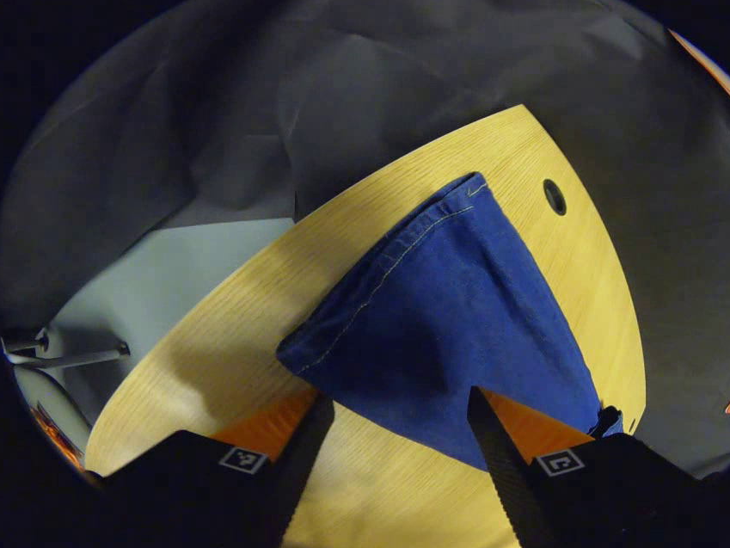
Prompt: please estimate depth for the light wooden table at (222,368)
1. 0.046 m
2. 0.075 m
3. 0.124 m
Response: 3.

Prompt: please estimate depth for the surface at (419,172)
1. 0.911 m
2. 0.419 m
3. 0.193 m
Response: 3.

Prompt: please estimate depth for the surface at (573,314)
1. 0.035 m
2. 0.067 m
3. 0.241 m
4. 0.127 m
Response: 3.

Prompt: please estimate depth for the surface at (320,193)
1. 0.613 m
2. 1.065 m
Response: 1.

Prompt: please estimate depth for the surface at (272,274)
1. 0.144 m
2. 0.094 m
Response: 1.

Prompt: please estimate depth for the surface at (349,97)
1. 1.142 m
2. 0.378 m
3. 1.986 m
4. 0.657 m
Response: 2.

